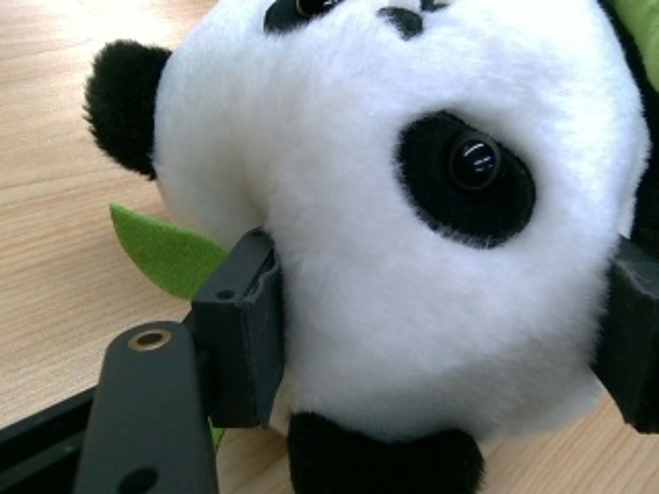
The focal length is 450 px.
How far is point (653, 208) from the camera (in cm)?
10.5
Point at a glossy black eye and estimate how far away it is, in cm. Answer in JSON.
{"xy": [474, 157], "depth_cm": 8.4}
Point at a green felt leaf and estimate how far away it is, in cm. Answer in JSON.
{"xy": [178, 256], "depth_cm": 11.7}
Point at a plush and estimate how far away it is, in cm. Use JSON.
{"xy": [445, 140], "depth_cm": 8.4}
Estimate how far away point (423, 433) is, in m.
0.08
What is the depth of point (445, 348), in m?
0.08
